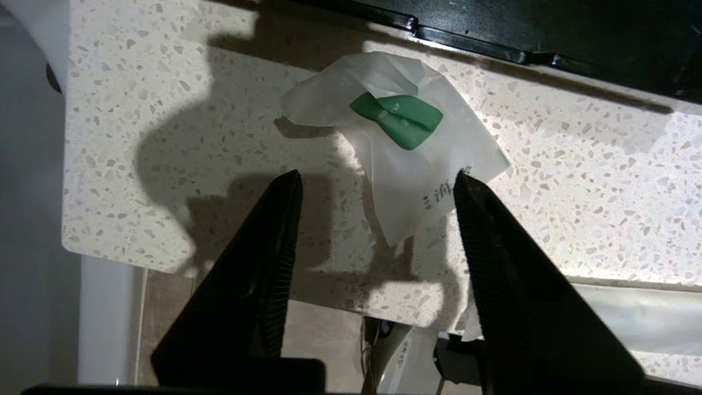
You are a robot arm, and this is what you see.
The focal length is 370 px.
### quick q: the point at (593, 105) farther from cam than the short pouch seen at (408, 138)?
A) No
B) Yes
B) Yes

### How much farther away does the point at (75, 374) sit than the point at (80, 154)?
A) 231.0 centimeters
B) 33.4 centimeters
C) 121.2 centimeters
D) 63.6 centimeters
B) 33.4 centimeters

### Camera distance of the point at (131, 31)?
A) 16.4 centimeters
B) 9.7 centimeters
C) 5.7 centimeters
A) 16.4 centimeters

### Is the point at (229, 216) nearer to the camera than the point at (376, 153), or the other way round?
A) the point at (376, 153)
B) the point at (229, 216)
A) the point at (376, 153)

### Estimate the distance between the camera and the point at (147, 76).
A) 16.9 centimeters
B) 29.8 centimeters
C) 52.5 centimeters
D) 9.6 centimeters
A) 16.9 centimeters

